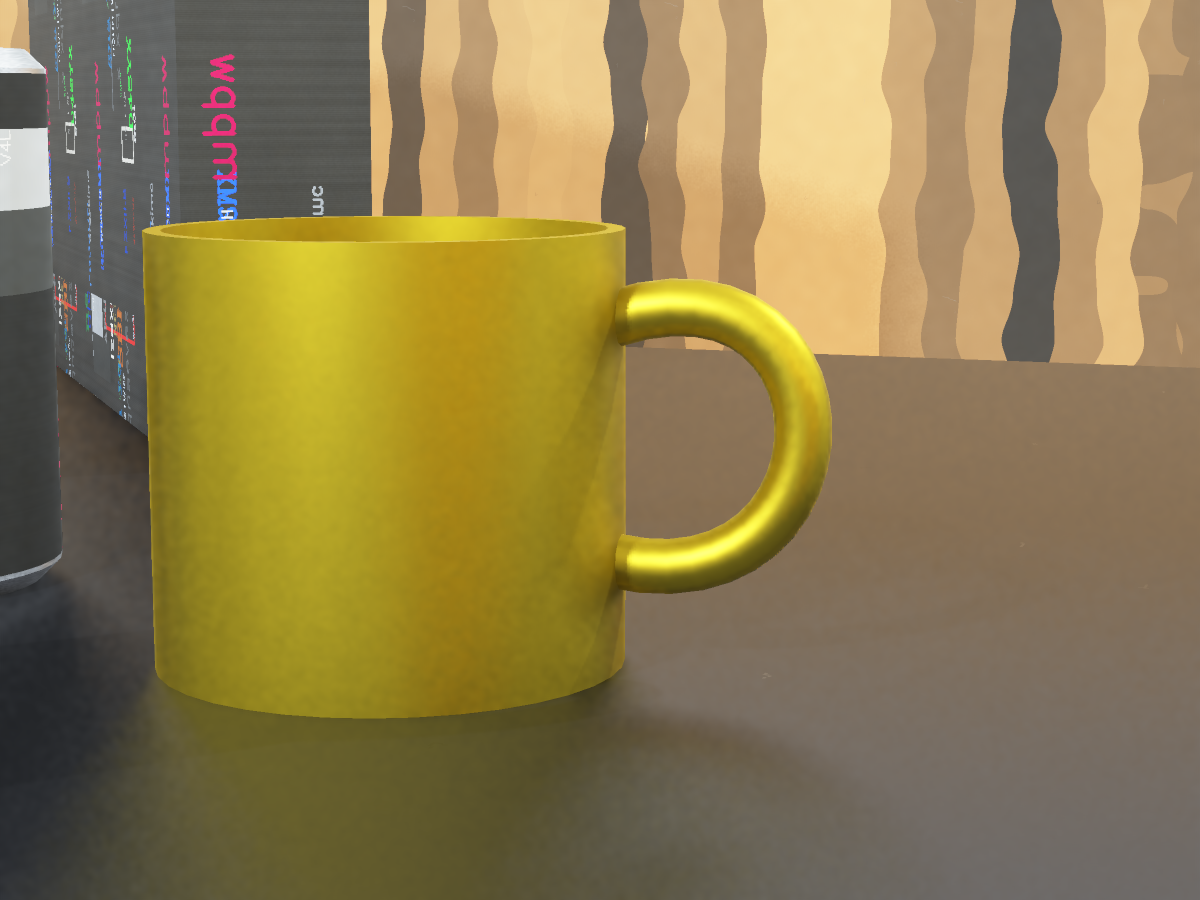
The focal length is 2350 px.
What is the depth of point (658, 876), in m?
0.31
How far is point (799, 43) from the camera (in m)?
1.25
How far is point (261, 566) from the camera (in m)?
0.38
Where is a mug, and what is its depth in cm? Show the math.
Pixel: (425, 458)
Edges: (149, 473), (830, 453)
Size in pixels = √((830 − 149)² + (473 − 453)²) = 681 px
Physical size ≈ 11.7 cm
Distance from the camera = focal length × physical size ÷ size in pixels = 2350 × 11.7 ÷ 681 = 40.4 cm
